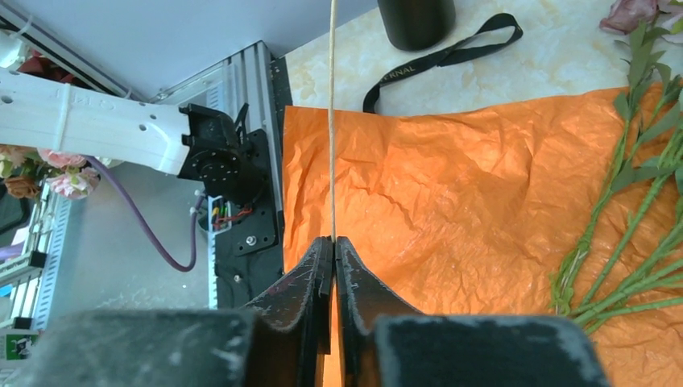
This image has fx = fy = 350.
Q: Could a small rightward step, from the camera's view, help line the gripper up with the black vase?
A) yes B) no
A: A)
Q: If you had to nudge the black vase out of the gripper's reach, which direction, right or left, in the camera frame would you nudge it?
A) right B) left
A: A)
